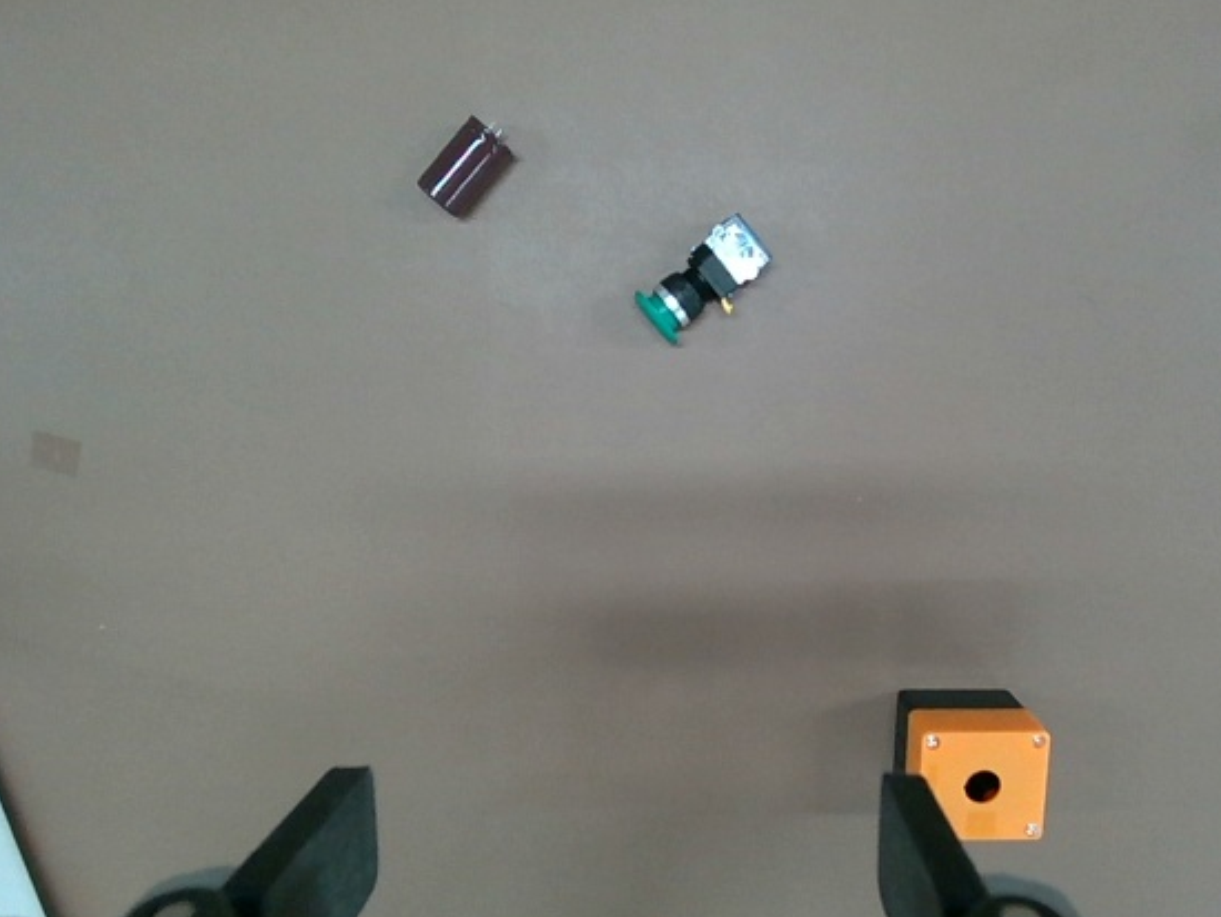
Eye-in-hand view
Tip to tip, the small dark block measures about 0.06 meters.
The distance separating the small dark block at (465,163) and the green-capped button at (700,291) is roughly 0.15 meters.
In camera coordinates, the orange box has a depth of 0.51 meters.
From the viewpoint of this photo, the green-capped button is 0.50 meters away.
